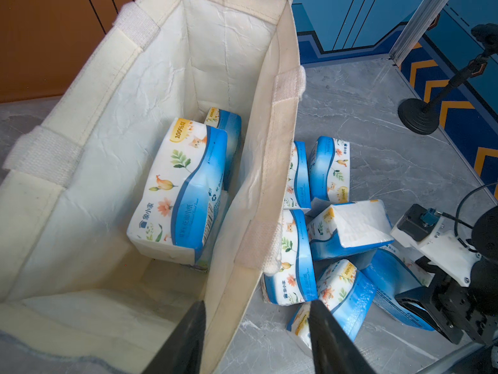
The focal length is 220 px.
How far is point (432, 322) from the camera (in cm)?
29.4
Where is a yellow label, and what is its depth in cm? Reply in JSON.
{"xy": [183, 128], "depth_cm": 24.6}
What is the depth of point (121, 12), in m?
0.226
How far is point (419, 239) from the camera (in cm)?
27.6
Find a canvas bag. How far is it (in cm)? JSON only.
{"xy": [57, 281], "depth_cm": 17.4}
